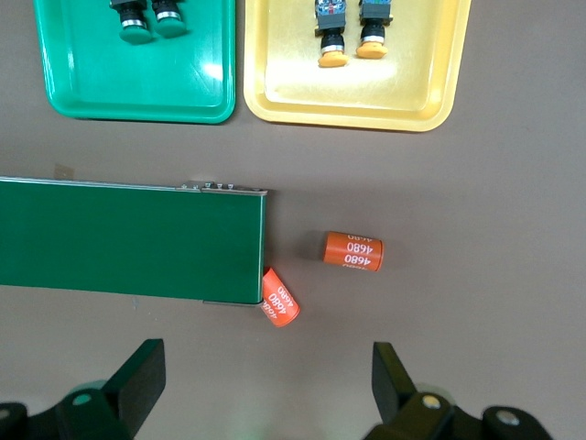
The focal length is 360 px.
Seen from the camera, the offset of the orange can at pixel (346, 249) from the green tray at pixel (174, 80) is 235 millimeters to the right, 230 millimeters down and 20 millimeters forward.
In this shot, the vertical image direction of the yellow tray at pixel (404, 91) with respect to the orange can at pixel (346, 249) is up.
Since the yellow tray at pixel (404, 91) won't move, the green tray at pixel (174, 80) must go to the right in the image to meet it.
